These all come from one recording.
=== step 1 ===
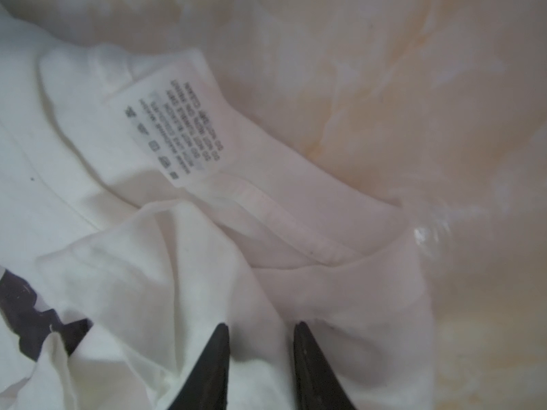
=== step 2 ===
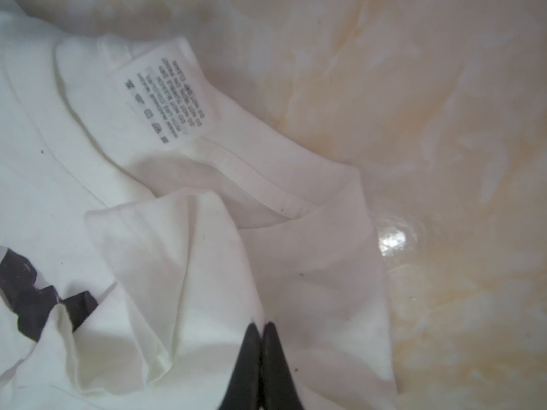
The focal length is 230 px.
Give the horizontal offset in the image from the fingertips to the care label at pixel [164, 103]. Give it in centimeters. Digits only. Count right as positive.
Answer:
-3.3
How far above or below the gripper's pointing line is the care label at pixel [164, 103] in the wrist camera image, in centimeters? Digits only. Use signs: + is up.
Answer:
8.1
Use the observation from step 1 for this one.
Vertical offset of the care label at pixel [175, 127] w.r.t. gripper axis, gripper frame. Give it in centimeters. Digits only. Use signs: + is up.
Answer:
7.6
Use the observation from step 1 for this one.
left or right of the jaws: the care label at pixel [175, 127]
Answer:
left
